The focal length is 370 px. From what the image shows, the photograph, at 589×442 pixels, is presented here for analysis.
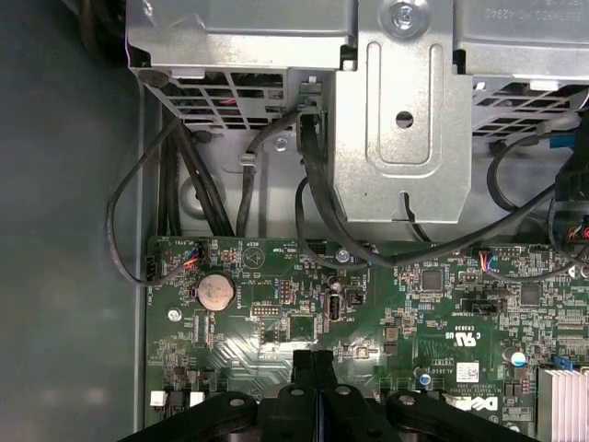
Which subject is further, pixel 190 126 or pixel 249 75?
pixel 190 126

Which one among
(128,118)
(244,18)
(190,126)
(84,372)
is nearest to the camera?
(244,18)

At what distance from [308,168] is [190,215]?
11.0cm

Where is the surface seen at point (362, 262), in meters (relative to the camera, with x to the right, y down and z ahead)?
(0.039, 0.021, 0.207)

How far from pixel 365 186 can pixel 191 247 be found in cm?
11.8

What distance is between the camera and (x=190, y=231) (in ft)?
0.736

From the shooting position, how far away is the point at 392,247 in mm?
209

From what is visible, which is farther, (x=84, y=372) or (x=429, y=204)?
(x=84, y=372)

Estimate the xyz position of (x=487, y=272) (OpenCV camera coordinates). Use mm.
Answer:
(103, 25, 192)

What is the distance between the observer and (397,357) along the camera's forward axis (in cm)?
20.8

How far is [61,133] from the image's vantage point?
0.130 meters

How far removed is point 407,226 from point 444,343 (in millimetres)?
71

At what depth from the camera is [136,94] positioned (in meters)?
0.193

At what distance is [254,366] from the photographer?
0.678 feet

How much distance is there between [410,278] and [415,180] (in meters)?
0.098

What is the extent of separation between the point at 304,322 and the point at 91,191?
0.416 feet

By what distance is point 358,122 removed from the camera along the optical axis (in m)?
0.126

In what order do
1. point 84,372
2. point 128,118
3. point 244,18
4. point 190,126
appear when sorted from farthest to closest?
point 190,126
point 128,118
point 84,372
point 244,18

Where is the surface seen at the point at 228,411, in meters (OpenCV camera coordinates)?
(-0.018, 0.052, 0.101)

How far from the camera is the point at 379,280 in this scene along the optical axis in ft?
0.683

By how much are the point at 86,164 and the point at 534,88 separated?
176 millimetres

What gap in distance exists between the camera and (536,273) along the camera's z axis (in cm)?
21.0

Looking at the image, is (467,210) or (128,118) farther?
(467,210)
